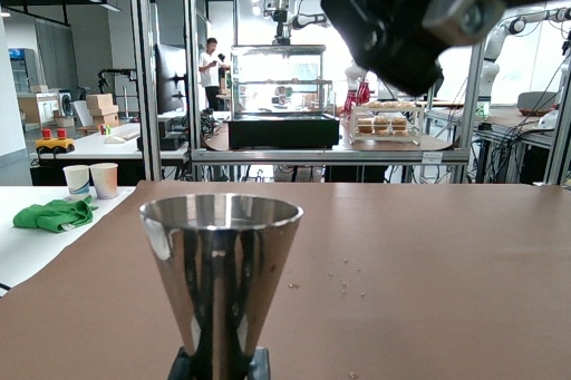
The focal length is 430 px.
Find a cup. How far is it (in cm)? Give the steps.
Position in the image: (104, 172)
Opposite edges: (104, 163), (104, 198)
Apparent size = 198 - 163 = 35 px
Physical size ≈ 9.6 cm
Depth = focal length * physical size / apparent size = 430 * 9.6 / 35 = 117.9 cm
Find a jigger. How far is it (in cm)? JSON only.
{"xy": [220, 244], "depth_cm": 10.5}
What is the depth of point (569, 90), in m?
1.142
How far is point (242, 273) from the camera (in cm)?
10.9
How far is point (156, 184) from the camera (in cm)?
125.7
